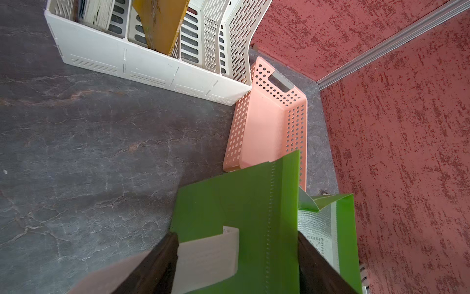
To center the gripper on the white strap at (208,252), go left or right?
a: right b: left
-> b: left
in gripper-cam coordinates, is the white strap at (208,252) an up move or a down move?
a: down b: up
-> a: down
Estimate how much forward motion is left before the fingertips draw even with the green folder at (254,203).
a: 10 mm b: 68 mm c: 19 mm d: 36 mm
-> d: 36 mm
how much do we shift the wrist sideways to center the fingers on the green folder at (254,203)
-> Right 17 mm.
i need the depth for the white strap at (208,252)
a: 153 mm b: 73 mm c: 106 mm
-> c: 106 mm
